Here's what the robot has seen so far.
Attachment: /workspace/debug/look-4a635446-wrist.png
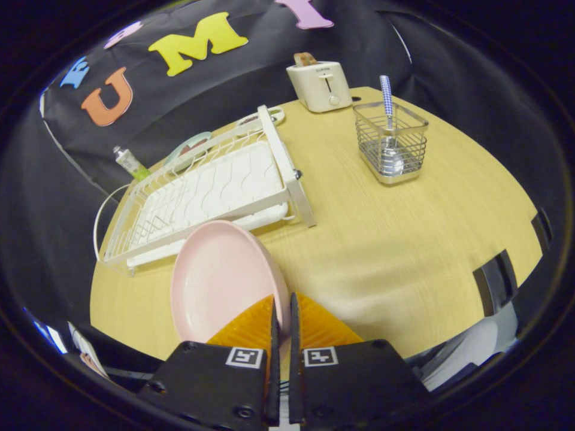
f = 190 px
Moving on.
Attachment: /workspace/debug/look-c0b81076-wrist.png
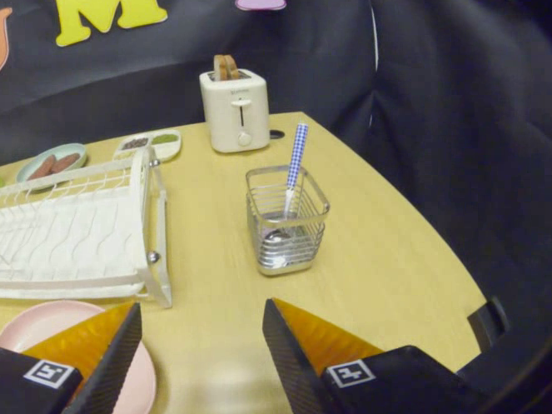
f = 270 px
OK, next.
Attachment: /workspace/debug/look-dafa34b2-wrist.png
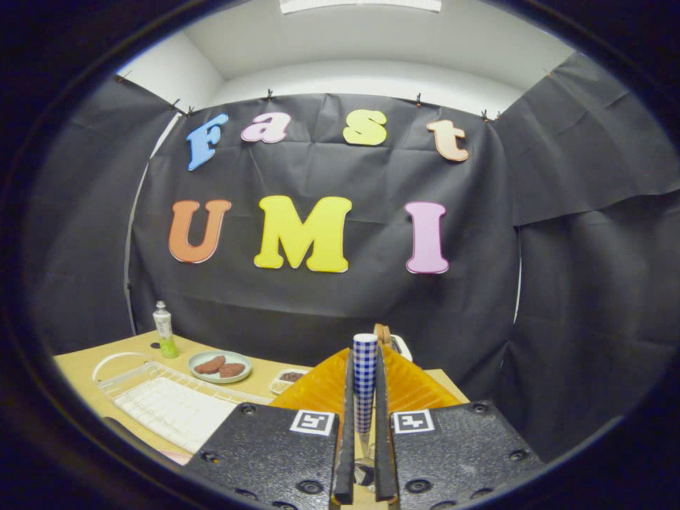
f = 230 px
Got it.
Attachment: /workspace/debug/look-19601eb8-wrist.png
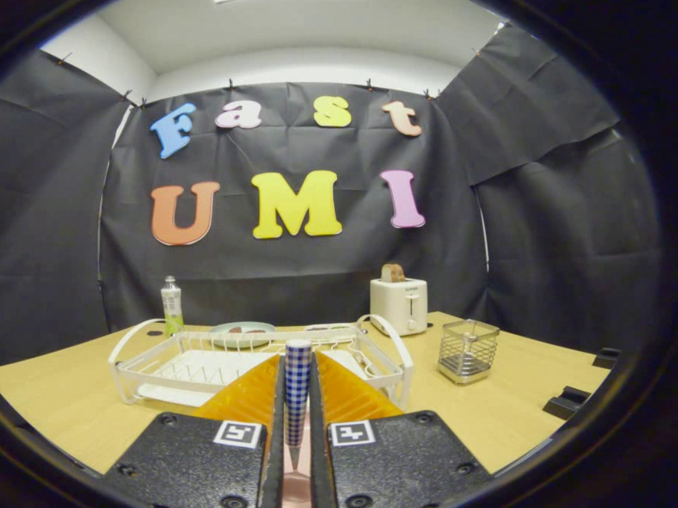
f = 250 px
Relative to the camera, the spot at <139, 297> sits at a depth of seventy-three centimetres.
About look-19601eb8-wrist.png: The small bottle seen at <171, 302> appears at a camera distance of fifty-four centimetres.
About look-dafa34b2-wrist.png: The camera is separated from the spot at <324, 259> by seventy-six centimetres.
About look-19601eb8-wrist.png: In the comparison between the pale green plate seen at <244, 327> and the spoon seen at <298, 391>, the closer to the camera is the spoon.
